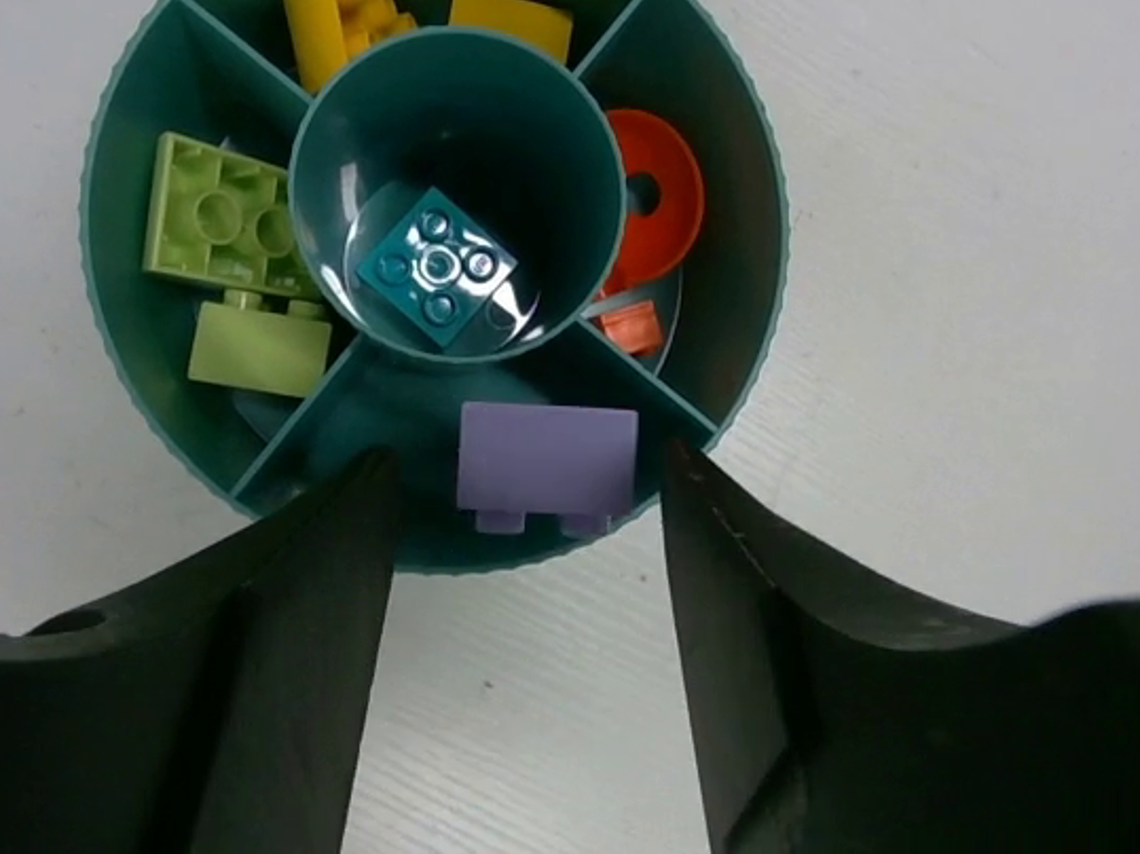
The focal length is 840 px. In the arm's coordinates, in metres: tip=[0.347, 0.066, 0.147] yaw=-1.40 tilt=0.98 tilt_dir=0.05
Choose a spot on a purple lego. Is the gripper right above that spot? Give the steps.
Purple lego: at (561, 461)
Spot straight below the gripper: (525, 459)
Offset right in the picture ≈ 0.007 m
Offset up in the picture ≈ -0.001 m
Picture right, in the arm's axes = (cos(yaw), sin(yaw)) = (cos(-1.40), sin(-1.40)) = (0.170, -0.985)
Picture up, in the arm's axes = (-sin(yaw), cos(yaw)) = (0.985, 0.170)
Move = offset right · picture right + offset up · picture up = 0.007 · (0.170, -0.985) + (-0.001) · (0.985, 0.170) = (0.000, -0.007) m
New position = tip + move = (0.347, 0.066) + (0.000, -0.007) = (0.347, 0.059) m
Length of the move = √(0.000² + (-0.007)²) = 0.007 m
Lined up (within 0.02 m)? 0.007 < 0.02, so yes
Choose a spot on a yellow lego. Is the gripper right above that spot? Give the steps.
Yellow lego: at (538, 24)
Spot straight below the gripper: (525, 459)
Offset right in the picture ≈ 0.011 m
Offset up in the picture ≈ 0.109 m
Picture right, in the arm's axes = (cos(yaw), sin(yaw)) = (cos(-1.40), sin(-1.40)) = (0.170, -0.985)
Picture up, in the arm's axes = (-sin(yaw), cos(yaw)) = (0.985, 0.170)
Move = offset right · picture right + offset up · picture up = 0.011 · (0.170, -0.985) + 0.109 · (0.985, 0.170) = (0.109, 0.008) m
New position = tip + move = (0.347, 0.066) + (0.109, 0.008) = (0.456, 0.074) m
Length of the move = √(0.109² + 0.008²) = 0.109 m
Lined up (within 0.02 m)? 0.109 ≥ 0.02, so no
